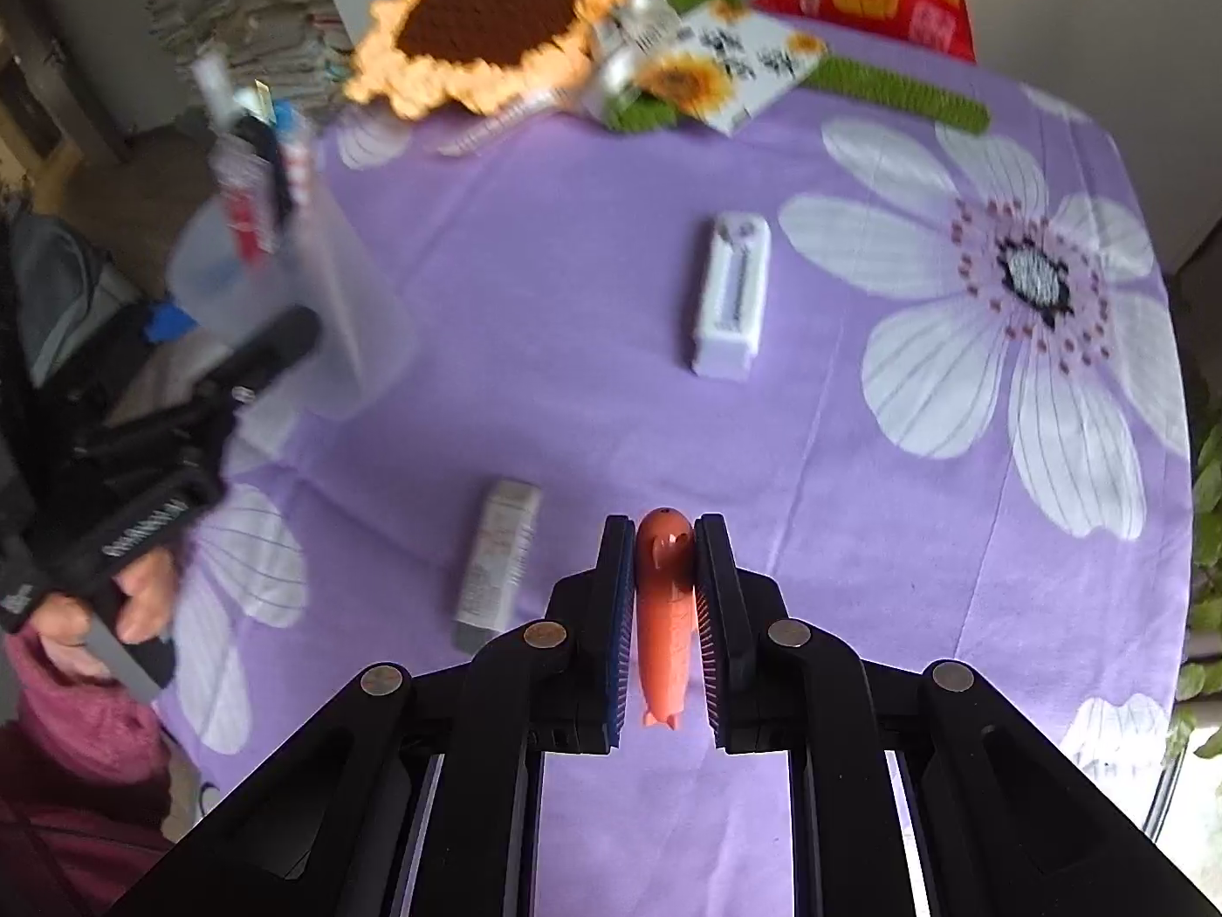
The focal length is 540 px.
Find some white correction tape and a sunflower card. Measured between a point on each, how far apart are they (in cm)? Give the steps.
White correction tape: at (733, 293), depth ≈ 21.0 cm
Sunflower card: at (720, 66), depth ≈ 26.2 cm
Offset in the image plane ≈ 14.4 cm
Depth offset = 26.2 - 21.0 = 5.2 cm
Total distance = √(offset in the image plane² + depth offset²) = √(14.4² + 5.2²) = 15.3 cm
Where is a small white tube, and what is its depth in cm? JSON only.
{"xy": [497, 564], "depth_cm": 17.3}
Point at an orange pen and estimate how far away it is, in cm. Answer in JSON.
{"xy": [663, 625], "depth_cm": 11.9}
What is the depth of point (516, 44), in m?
0.27
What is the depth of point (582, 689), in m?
0.07
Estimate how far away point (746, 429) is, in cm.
19.9
